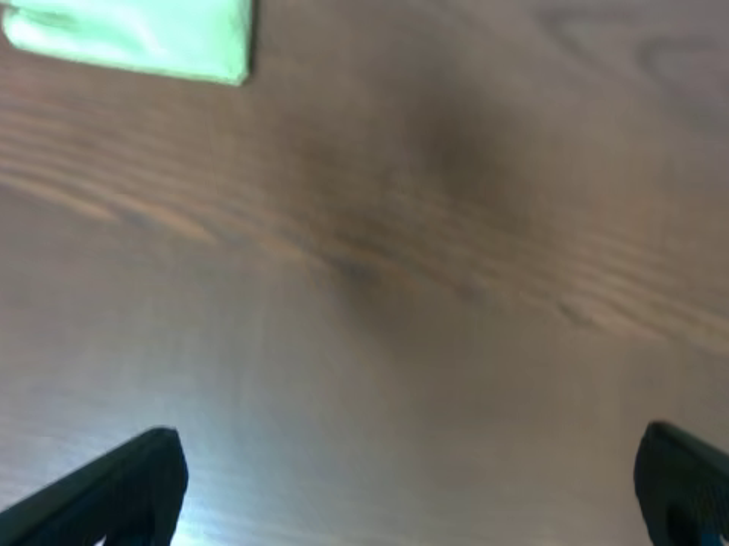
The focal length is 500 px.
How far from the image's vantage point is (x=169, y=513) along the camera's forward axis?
9.2 cm

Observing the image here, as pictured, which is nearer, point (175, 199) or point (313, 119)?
point (175, 199)

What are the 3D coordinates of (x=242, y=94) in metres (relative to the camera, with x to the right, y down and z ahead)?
(-0.083, -0.122, 0.344)

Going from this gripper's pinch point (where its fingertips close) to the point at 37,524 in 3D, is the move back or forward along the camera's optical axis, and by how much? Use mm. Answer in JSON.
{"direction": "back", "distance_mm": 33}

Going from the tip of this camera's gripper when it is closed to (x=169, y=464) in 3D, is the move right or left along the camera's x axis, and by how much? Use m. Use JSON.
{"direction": "left", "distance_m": 0.042}

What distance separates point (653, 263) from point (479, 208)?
0.151 meters

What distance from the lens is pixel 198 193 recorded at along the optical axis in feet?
1.072

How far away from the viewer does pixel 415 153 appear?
356 mm

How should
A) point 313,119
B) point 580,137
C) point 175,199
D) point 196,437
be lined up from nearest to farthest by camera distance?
point 196,437 < point 175,199 < point 313,119 < point 580,137

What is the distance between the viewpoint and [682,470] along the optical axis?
3.00 inches

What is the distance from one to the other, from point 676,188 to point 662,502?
0.385 m

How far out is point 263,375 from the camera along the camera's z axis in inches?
12.33

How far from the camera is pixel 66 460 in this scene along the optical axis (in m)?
0.288

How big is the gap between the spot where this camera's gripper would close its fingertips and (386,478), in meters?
0.239

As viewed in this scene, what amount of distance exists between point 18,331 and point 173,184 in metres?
0.122

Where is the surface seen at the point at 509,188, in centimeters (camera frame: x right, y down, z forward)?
(10.9, -6.3, 36.3)

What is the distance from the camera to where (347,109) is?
354mm

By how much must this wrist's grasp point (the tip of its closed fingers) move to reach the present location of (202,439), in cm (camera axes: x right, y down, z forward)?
(-10.2, 6.5, 20.6)

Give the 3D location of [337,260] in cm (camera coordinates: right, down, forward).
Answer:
(-1.7, -0.9, 33.3)

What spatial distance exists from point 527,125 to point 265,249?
22.1 cm

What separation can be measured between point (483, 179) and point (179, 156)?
0.690ft

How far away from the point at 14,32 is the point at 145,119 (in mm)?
93

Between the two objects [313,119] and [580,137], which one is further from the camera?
[580,137]

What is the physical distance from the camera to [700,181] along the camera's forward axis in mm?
394

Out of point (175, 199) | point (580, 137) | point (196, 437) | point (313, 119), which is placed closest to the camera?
point (196, 437)

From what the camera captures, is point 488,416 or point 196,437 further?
point 488,416

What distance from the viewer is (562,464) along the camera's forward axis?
1.089 feet
